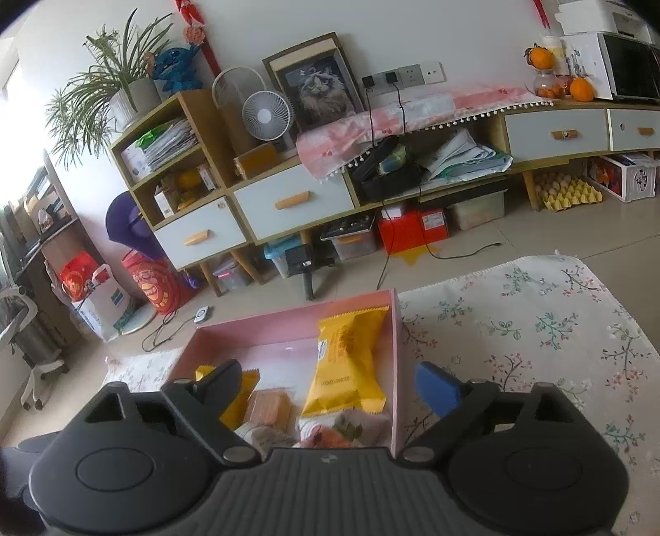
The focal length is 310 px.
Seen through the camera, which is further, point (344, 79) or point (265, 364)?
point (344, 79)

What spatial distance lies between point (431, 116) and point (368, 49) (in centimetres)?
40.6

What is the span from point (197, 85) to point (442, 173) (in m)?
0.957

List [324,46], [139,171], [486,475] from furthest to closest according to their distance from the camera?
[139,171]
[324,46]
[486,475]

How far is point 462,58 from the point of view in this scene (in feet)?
2.700

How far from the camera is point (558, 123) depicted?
2.239 feet

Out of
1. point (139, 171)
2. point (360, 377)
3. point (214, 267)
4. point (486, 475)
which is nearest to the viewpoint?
point (486, 475)

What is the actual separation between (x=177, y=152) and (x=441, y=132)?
0.881 m

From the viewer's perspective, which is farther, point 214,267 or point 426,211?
point 214,267

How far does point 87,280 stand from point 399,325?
1.653 meters

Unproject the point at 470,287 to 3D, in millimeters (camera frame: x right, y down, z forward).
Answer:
(153, -5, 315)

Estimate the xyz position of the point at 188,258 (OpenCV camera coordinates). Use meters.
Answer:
(-0.559, -0.128, 1.106)

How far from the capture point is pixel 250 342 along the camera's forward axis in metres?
0.361

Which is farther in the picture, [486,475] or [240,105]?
[240,105]

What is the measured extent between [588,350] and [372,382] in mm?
194

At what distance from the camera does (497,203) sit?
0.936 m

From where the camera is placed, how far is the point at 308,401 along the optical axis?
0.238 metres

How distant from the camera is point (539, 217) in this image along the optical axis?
89.1cm

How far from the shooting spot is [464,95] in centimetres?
75.7

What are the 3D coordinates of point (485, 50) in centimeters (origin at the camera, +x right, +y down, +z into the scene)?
(58.2, -91.2, 77.6)

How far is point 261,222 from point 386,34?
0.850 meters

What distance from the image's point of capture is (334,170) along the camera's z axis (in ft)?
2.903

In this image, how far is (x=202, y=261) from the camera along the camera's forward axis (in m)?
1.119
